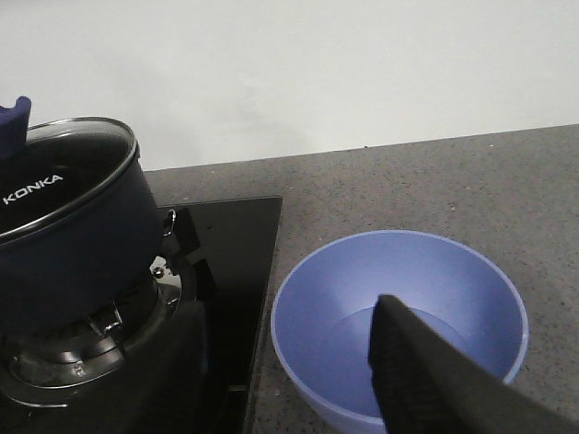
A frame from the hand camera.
Given pixel <567, 245> and pixel <459, 103>, the farther one from the lens is pixel <459, 103>.
From the lens, the light blue bowl seen at <343, 289> is about 362mm away.
Looking at pixel <96, 18> and pixel <519, 303>, what sits nearer the lens is pixel <519, 303>.
In camera coordinates, pixel <85, 327> has a depth of 344mm.
Measured from the camera, pixel <277, 185> is 555mm away.
The direct distance between pixel <567, 245> and the light blue bowl seen at <343, 289> works out to 205mm.
